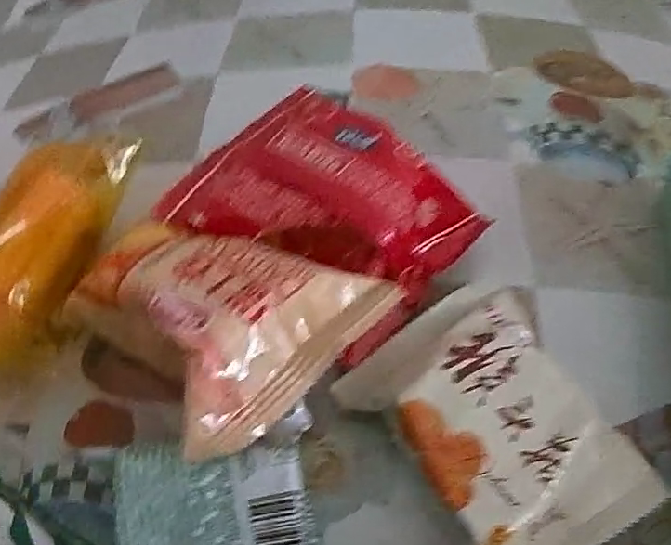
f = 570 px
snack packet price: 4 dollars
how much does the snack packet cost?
the snack packet costs 4 dollars.

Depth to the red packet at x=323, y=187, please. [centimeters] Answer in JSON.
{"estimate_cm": 17.0}

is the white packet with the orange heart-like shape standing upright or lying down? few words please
lying down

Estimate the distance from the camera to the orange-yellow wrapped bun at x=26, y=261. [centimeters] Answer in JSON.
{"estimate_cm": 17.1}

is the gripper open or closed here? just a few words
can't tell, no gripper clearly visible

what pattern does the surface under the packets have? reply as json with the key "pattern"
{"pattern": "checkered squares with printed pictures"}

